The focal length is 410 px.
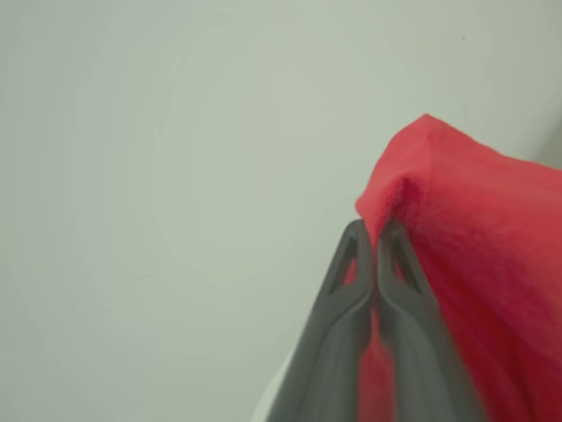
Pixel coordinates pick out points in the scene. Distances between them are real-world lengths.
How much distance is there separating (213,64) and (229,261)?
22.6 cm

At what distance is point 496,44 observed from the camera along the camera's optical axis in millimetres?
675

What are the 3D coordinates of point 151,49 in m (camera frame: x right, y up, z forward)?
(-0.134, 0.168, 0.450)

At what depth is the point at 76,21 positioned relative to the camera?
0.421 m

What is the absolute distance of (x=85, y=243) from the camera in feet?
1.457

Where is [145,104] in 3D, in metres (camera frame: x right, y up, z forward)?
(-0.138, 0.111, 0.454)

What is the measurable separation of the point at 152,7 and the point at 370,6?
293 millimetres

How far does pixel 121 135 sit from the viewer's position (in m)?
0.449

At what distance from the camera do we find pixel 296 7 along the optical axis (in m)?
0.510

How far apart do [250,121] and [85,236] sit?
0.678 feet

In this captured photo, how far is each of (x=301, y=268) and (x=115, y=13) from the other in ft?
1.147

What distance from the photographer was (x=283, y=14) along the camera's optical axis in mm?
504

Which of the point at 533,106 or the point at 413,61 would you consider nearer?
the point at 413,61

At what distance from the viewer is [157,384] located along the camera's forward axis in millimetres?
477

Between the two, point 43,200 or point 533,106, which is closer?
point 43,200

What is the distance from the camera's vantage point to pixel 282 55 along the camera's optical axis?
20.17 inches

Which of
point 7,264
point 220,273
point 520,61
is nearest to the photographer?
point 7,264
